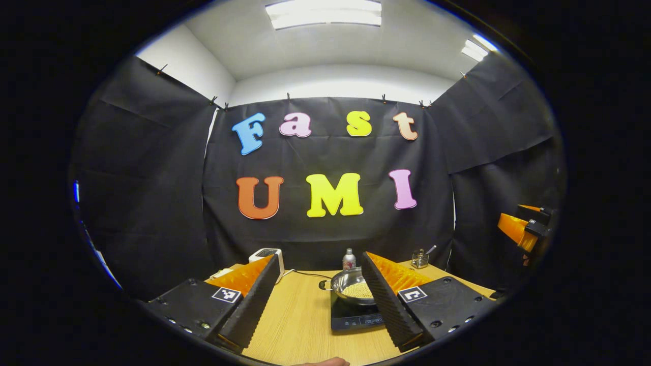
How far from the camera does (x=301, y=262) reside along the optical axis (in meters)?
0.883

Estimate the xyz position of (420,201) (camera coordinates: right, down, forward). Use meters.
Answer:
(0.672, 0.123, 0.998)

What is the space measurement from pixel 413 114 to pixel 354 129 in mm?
697

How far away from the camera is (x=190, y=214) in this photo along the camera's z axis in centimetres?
74.9

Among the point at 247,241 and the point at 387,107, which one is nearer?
the point at 247,241

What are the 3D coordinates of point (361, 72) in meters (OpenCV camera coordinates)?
(0.607, -2.121, 2.026)

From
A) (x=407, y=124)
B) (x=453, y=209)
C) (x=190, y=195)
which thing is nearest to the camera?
(x=190, y=195)

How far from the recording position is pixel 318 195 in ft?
3.281

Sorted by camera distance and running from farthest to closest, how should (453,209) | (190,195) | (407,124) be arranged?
1. (407,124)
2. (453,209)
3. (190,195)

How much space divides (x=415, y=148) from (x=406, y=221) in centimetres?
65.4

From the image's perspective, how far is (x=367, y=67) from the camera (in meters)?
2.078

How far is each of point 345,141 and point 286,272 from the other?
40.74 inches

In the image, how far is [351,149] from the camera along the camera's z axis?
110.7 centimetres

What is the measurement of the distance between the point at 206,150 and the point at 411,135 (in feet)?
5.513

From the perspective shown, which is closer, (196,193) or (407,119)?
(196,193)

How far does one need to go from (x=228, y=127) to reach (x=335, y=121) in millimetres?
876

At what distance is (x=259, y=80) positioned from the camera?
205.3 centimetres

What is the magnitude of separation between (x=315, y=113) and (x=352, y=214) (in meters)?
0.899

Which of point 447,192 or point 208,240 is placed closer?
point 208,240

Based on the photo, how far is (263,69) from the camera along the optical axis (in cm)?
210.2

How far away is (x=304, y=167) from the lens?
104.4cm

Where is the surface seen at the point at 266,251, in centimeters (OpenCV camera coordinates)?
(-29.1, 37.4, 71.2)

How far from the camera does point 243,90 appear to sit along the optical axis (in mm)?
1989
